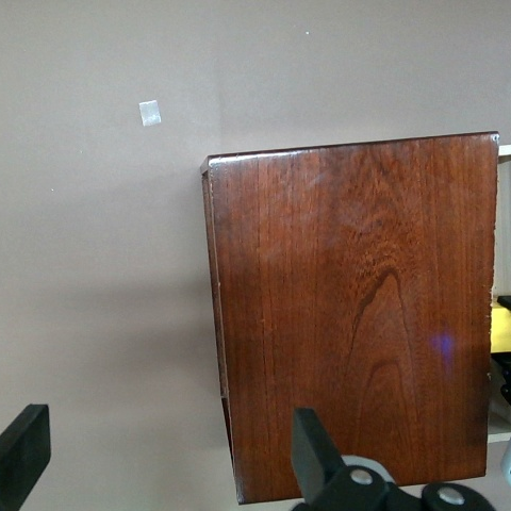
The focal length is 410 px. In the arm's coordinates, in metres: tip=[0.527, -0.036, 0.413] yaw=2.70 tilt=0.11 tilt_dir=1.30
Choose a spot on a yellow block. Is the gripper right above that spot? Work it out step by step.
Yellow block: pixel (506, 324)
Going straight down, the gripper lands at: (184, 245)
Error right in the image ≈ 0.334 m
Error up in the image ≈ -0.063 m
Image right, in the arm's axes = (cos(yaw), sin(yaw)) = (cos(2.70), sin(2.70)) = (-0.904, 0.427)
Image up, in the arm's axes = (-sin(yaw), cos(yaw)) = (-0.427, -0.904)
Move = error right × image right + error up × image up = 0.334 × (-0.904, 0.427) + (-0.063) × (-0.427, -0.904) = (-0.275, 0.200) m
New position = tip + move = (0.527, -0.036) + (-0.275, 0.200) = (0.252, 0.164) m
Distance to move = √((-0.275)² + 0.200²) = 0.340 m
Lined up (within 0.02 m)? 0.340 ≥ 0.02, so no
